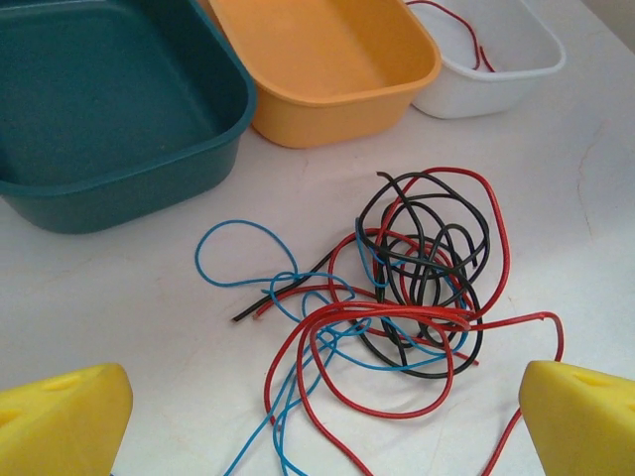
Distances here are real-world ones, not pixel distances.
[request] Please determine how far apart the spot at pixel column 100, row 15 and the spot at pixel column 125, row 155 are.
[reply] The spot at pixel column 125, row 155 lies at a distance from the spot at pixel column 100, row 15 of about 6.0 in.
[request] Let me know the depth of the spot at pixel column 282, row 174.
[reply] Relative to the camera, the spot at pixel column 282, row 174 sits at a depth of 11.9 in.
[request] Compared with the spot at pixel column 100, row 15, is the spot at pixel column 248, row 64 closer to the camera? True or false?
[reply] true
